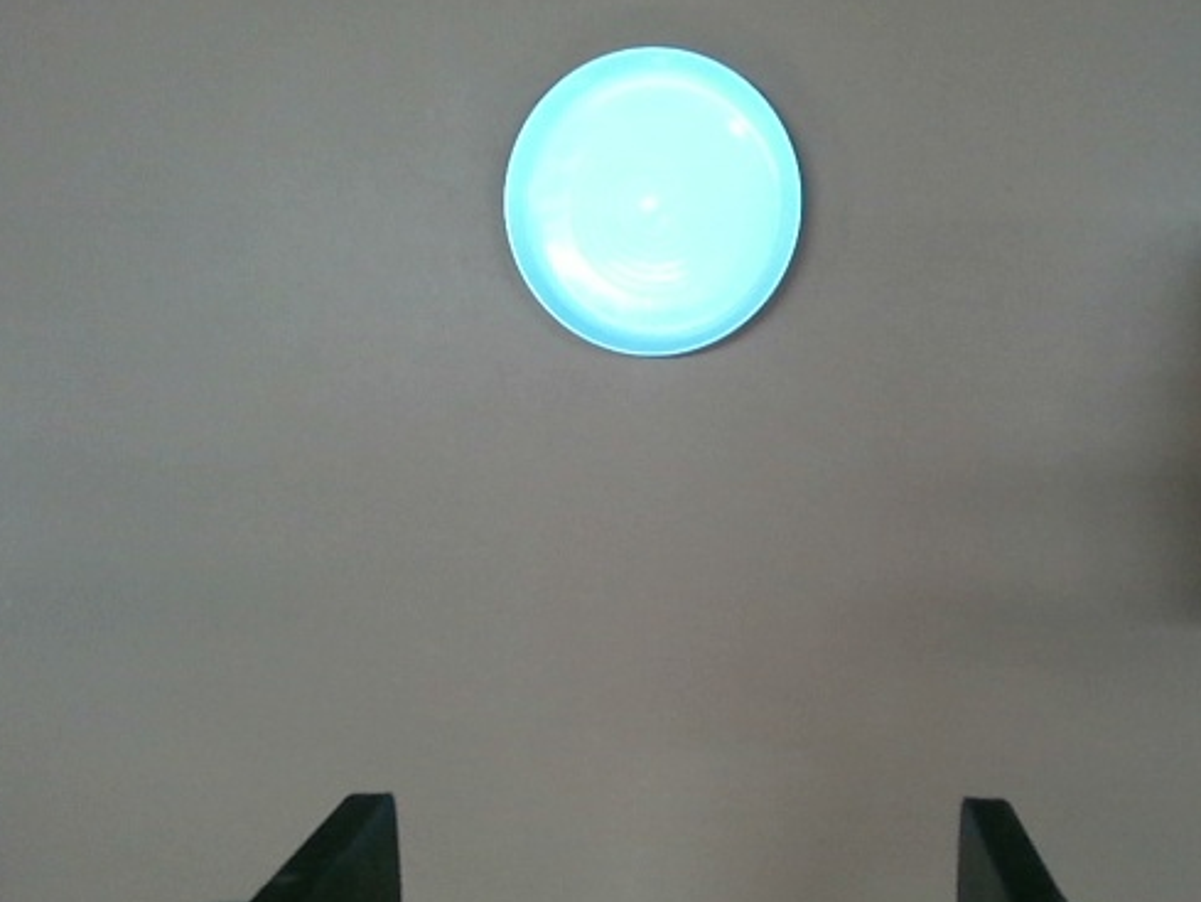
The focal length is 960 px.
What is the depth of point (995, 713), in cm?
63.5
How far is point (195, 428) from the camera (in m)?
0.64
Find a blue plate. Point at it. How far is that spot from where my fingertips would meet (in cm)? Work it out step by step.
Where the fingertips would meet: at (677, 852), depth ≈ 16.4 cm
Blue plate: at (656, 173), depth ≈ 59.2 cm
Ahead = object depth - fingertip depth = 59.2 - 16.4 = 42.8 cm
Right of the fingertips ≈ -4.0 cm
Down from the fingertips ≈ -26.1 cm
Straight-line distance = √(ahead² + right² + down²) = √(42.8² + (-4.0)² + (-26.1)²) = 50.3 cm
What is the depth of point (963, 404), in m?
0.61
